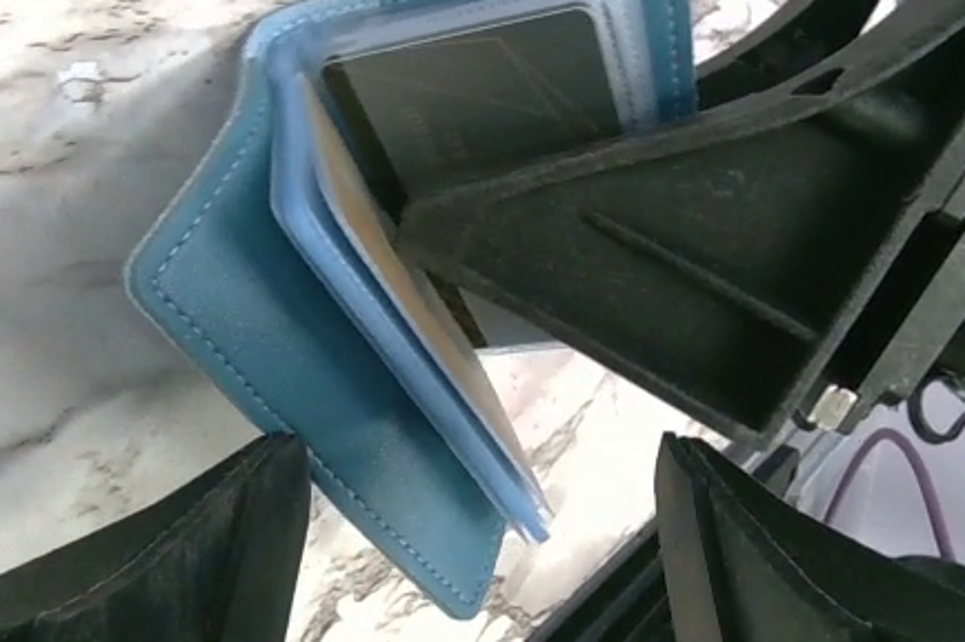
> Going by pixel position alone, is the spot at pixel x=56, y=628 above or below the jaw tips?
below
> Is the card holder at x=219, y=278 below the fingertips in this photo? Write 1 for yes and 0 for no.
0
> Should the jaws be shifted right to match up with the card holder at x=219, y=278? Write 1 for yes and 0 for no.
0
